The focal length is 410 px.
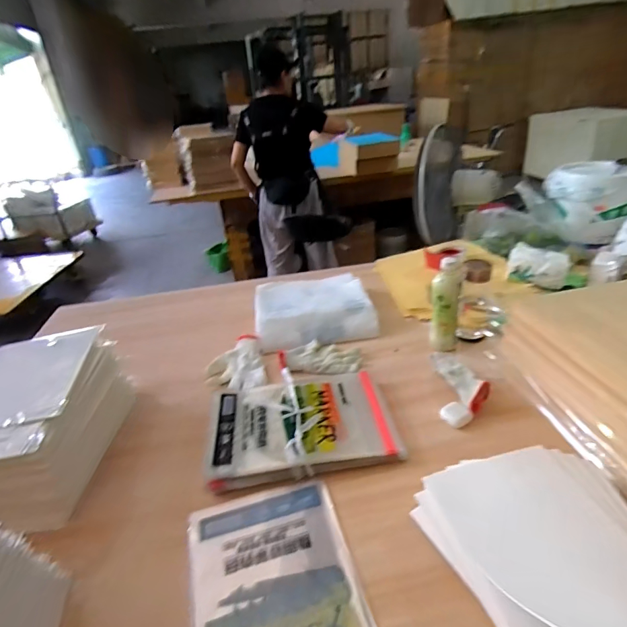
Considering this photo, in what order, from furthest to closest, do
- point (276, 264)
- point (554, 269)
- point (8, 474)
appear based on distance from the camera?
1. point (276, 264)
2. point (554, 269)
3. point (8, 474)

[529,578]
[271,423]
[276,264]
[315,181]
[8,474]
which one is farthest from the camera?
[276,264]

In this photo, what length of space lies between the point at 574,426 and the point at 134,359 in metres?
0.864

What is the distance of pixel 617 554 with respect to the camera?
1.569ft

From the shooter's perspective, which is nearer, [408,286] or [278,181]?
[408,286]

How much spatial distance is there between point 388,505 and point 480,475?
0.141m

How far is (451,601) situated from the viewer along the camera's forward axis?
0.489 meters

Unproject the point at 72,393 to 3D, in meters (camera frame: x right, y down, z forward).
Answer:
(-0.409, 0.137, 0.698)

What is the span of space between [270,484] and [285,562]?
123 millimetres

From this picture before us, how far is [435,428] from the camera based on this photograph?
29.09 inches

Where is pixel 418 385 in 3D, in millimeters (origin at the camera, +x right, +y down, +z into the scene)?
(214, 145, 833)

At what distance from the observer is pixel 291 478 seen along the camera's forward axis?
0.666m

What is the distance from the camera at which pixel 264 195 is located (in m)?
2.319

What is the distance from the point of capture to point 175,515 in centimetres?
76.4

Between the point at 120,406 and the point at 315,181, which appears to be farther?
the point at 315,181

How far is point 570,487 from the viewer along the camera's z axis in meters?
0.547

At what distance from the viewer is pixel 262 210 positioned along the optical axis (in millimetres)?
2364

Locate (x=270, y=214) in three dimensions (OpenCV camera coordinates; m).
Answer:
(-0.245, -0.570, 2.358)

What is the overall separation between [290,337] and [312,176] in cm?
145.6

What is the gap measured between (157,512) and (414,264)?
1.002 metres

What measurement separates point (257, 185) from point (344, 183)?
0.529 m

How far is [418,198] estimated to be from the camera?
1387mm

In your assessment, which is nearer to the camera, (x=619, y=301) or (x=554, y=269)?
(x=619, y=301)
